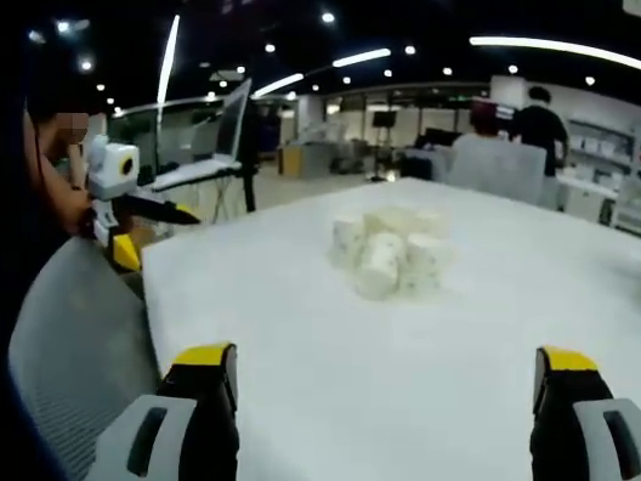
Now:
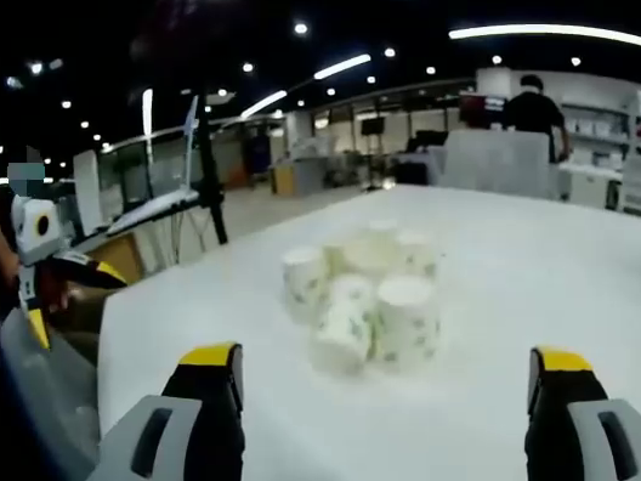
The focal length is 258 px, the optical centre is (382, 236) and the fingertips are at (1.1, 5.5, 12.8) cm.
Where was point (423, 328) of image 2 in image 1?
[435, 265]
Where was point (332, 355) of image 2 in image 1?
[374, 279]
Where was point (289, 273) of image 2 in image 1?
[338, 228]
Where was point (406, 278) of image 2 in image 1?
[425, 235]
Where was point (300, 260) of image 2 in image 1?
[348, 220]
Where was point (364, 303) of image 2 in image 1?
[396, 249]
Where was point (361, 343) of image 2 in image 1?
[393, 273]
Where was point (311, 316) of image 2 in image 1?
[349, 261]
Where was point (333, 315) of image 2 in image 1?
[374, 254]
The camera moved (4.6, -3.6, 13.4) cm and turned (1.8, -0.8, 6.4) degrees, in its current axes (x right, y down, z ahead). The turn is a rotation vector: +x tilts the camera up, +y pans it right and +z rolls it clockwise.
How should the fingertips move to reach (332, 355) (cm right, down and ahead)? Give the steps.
Same point in image 1: (374, 279)
Lens distortion: too large to triangulate
Depth by eye ≈ 21.4 cm
Right of the camera ≈ -4.6 cm
Down from the camera ≈ 10.9 cm
From the fingertips = (right, down, depth) - fingertips = (-4.6, 10.9, 21.4) - (1.1, 5.5, 12.8) = (-5.7, 5.4, 8.6) cm
If I closed now, would that point be between the fingertips? no
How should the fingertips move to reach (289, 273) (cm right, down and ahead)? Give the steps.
Same point in image 1: (338, 228)
Lens distortion: too large to triangulate
Depth by eye ≈ 28.4 cm
Right of the camera ≈ -10.8 cm
Down from the camera ≈ 4.4 cm
From the fingertips = (right, down, depth) - fingertips = (-10.8, 4.4, 28.4) - (1.1, 5.5, 12.8) = (-11.9, -1.1, 15.6) cm
If I closed now, would that point be between the fingertips? no
